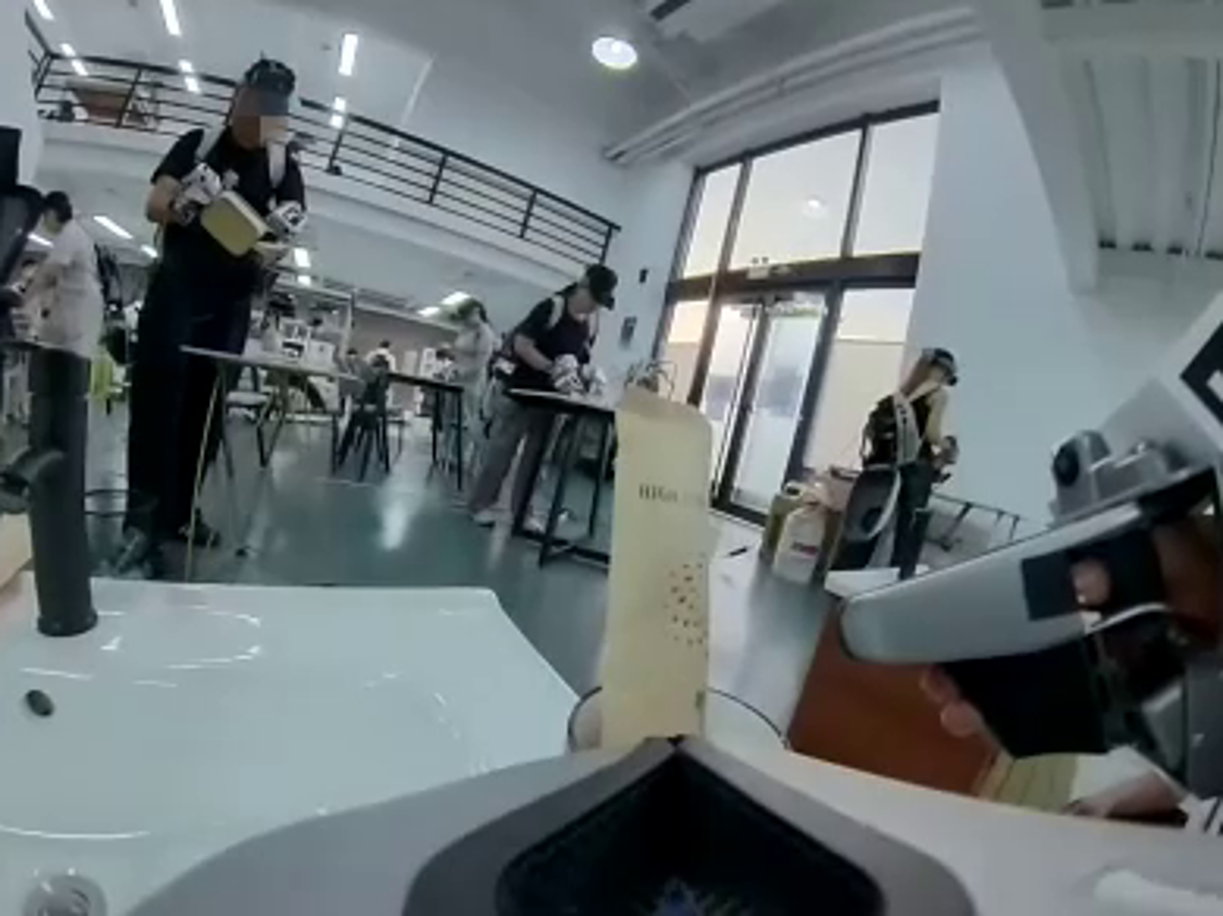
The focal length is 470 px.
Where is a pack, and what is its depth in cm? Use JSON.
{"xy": [660, 575], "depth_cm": 17.4}
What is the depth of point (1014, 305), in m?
2.756
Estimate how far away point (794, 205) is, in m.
4.555
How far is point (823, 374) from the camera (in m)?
4.286
